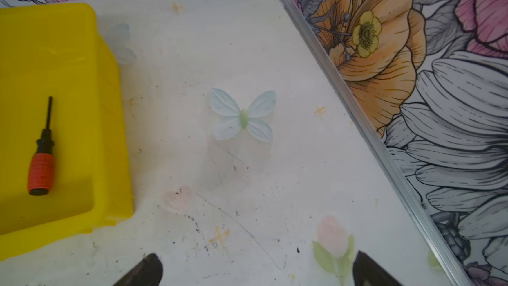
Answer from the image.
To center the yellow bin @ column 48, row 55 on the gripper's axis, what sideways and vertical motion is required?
left by 26.9 cm, up by 7.6 cm
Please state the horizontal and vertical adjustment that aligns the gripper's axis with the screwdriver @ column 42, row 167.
left by 22.9 cm, down by 2.2 cm
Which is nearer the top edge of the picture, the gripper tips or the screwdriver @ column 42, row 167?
the screwdriver @ column 42, row 167
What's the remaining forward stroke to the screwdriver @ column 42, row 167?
12.1 cm
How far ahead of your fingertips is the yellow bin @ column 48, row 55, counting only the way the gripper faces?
22.1 cm
